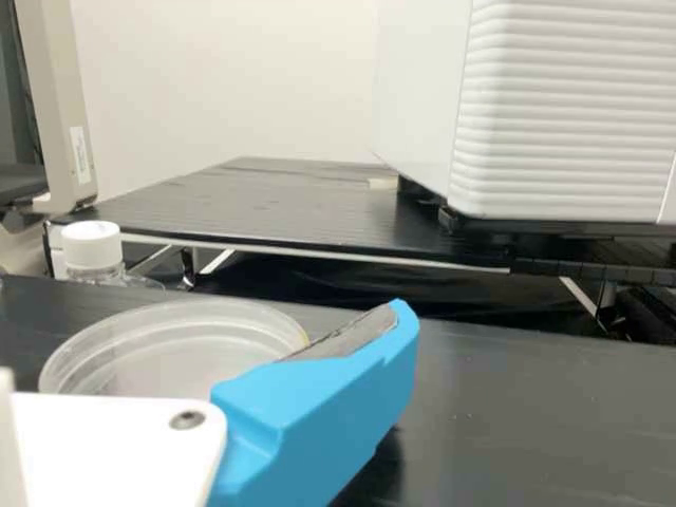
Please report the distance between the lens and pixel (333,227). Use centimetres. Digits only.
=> 43.3
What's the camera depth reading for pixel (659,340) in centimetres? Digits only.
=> 52.2
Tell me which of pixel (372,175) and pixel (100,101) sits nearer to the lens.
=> pixel (372,175)
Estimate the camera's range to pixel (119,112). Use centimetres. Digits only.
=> 101.5
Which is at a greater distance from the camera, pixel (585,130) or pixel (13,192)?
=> pixel (13,192)
